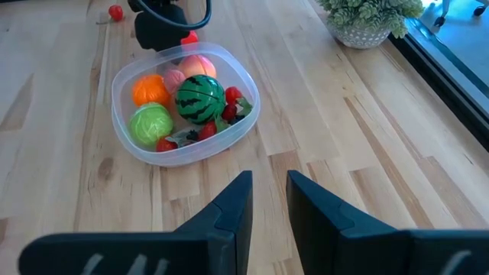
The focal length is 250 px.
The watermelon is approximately 5.6 centimeters in width.
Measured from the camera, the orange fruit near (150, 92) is 31.2 centimeters away.
